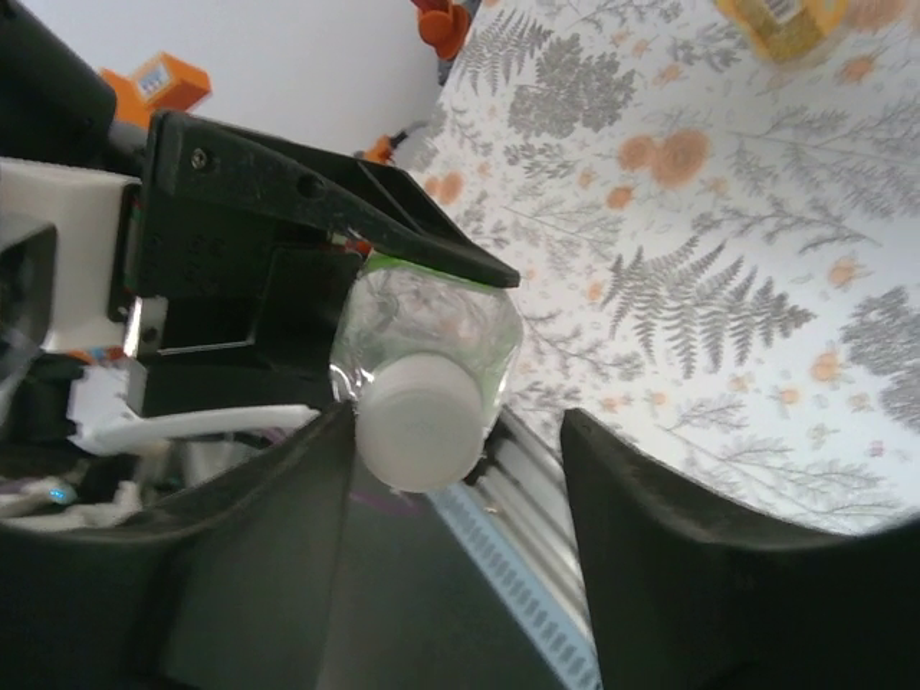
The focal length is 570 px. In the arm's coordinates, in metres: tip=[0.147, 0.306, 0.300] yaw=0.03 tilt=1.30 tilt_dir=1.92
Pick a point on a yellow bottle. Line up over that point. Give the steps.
Yellow bottle: pixel (791, 32)
Spot straight below the gripper: (456, 415)
Error right in the image ≈ 0.037 m
Error up in the image ≈ 0.260 m
Image right, in the arm's axes = (cos(yaw), sin(yaw)) = (cos(0.03), sin(0.03)) = (1.000, 0.030)
Image up, in the arm's axes = (-sin(yaw), cos(yaw)) = (-0.030, 1.000)
Move = error right × image right + error up × image up = 0.037 × (1.000, 0.030) + 0.260 × (-0.030, 1.000) = (0.029, 0.261) m
Target = tip + move = (0.147, 0.306) + (0.029, 0.261) = (0.176, 0.567) m
Distance to move = √(0.029² + 0.261²) = 0.263 m
Lined up to begin with (within 0.02 m)? 0.263 ≥ 0.02, so no
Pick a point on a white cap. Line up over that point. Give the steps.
White cap: pixel (420, 430)
Spot straight below the gripper: (456, 415)
Error right in the image ≈ 0.004 m
Error up in the image ≈ -0.006 m
Image right, in the arm's axes = (cos(yaw), sin(yaw)) = (cos(0.03), sin(0.03)) = (1.000, 0.030)
Image up, in the arm's axes = (-sin(yaw), cos(yaw)) = (-0.030, 1.000)
Move = error right × image right + error up × image up = 0.004 × (1.000, 0.030) + (-0.006) × (-0.030, 1.000) = (0.004, -0.006) m
Target = tip + move = (0.147, 0.306) + (0.004, -0.006) = (0.151, 0.300) m
Distance to move = √(0.004² + (-0.006)²) = 0.007 m
Lined up to begin with (within 0.02 m)? 0.007 < 0.02, so yes
